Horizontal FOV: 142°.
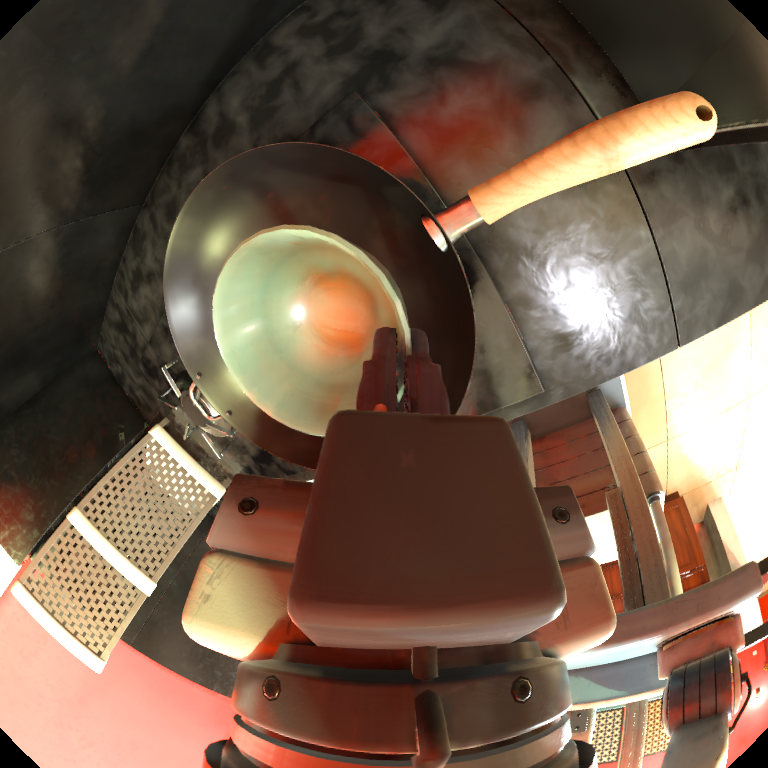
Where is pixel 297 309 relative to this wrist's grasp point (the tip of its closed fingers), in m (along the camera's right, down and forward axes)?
(-0.067, -0.028, 0.034)

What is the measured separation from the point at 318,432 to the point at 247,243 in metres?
0.113

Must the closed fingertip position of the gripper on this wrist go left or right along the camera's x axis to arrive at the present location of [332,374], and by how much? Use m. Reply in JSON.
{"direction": "left", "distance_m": 0.043}

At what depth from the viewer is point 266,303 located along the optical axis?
0.188 m

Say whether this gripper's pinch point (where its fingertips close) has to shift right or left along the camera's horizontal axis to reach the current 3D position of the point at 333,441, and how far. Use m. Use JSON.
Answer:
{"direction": "left", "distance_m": 0.016}

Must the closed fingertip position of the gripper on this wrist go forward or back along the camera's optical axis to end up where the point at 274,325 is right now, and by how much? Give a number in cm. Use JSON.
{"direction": "forward", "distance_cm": 3.1}

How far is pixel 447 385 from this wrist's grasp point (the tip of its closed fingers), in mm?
103

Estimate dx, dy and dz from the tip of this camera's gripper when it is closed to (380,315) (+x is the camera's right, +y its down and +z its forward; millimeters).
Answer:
(-11, -19, 18)

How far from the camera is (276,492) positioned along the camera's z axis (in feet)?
0.199

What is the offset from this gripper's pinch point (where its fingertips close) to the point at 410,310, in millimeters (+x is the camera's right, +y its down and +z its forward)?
(16, -45, 112)

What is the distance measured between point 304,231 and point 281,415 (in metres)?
0.112

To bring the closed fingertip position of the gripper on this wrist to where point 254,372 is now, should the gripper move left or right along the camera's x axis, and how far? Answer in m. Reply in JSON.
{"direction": "left", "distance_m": 0.092}

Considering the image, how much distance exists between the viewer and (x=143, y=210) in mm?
377

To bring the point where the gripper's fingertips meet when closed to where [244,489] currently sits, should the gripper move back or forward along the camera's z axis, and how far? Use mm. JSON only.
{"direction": "back", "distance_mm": 107}

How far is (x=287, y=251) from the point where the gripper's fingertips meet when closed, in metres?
0.082

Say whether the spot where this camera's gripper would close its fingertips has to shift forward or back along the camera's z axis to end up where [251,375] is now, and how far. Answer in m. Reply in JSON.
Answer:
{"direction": "forward", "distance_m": 0.020}

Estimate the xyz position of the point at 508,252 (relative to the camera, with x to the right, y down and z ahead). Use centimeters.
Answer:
(13.2, -14.0, 29.2)

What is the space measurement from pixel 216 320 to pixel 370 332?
9.7 centimetres

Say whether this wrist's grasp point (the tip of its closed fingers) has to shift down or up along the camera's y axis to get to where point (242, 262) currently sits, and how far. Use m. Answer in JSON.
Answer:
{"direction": "up", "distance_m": 0.042}

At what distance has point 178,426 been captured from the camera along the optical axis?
27.15 inches
